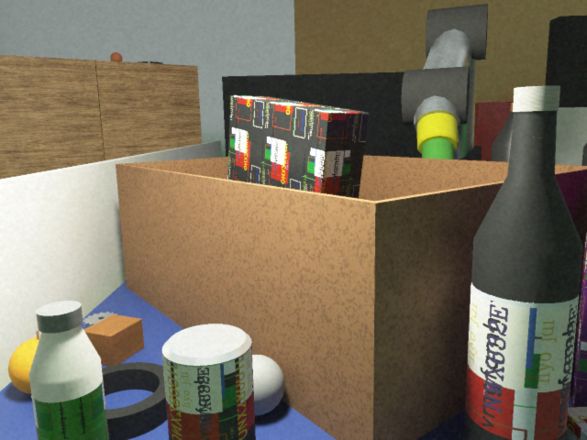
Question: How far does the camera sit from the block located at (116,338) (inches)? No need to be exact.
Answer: roughly 23 inches

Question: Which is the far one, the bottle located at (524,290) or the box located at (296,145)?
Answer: the box

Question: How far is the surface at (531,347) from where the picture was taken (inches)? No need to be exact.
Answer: roughly 14 inches

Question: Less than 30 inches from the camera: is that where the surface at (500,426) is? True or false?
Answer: true

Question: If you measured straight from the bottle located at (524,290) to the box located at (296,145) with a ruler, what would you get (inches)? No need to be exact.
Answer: roughly 12 inches

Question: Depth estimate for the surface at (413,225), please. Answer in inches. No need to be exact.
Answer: roughly 15 inches

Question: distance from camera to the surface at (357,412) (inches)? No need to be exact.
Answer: roughly 16 inches

